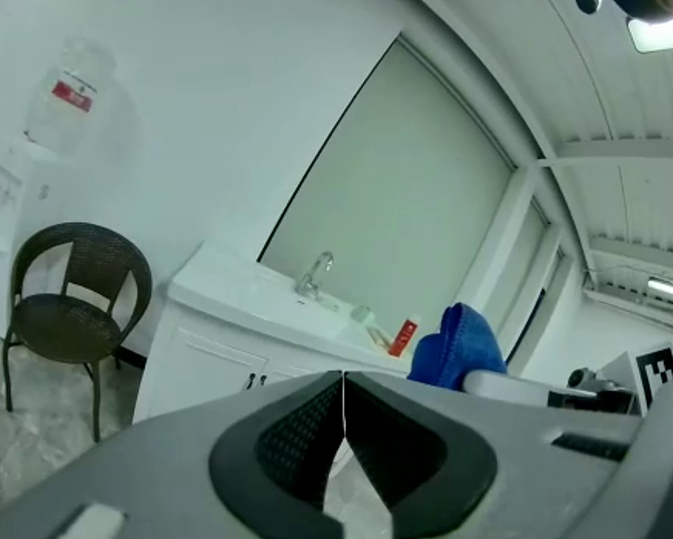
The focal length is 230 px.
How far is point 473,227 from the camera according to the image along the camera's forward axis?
1772 mm

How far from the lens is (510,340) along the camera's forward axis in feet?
7.13

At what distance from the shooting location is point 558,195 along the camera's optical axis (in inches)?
75.43

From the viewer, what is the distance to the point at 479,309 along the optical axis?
179.8 centimetres

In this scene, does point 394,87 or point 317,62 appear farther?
point 394,87

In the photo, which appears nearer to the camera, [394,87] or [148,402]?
[148,402]

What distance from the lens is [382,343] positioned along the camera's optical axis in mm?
1054

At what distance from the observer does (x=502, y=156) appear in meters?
1.74

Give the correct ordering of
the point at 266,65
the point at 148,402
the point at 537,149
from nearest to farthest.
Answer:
1. the point at 148,402
2. the point at 266,65
3. the point at 537,149

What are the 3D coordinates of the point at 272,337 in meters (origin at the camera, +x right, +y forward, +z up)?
(-0.202, 0.712, -0.215)

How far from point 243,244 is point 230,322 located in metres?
0.53

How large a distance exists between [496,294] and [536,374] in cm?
194.6

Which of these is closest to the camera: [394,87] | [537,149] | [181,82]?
[181,82]

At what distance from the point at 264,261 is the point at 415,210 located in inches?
41.26

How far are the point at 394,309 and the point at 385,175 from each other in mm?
938

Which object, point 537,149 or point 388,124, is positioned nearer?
point 388,124

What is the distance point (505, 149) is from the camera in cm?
169.0

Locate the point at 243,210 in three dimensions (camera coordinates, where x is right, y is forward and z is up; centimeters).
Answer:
(-44.3, 104.5, 27.5)

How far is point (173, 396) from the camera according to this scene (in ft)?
2.10

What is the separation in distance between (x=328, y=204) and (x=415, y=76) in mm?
1162

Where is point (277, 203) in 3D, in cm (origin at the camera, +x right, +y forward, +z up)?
(-29.0, 109.0, 32.1)

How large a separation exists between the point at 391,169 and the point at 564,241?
273.5 cm

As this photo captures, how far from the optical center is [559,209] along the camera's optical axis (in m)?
1.98
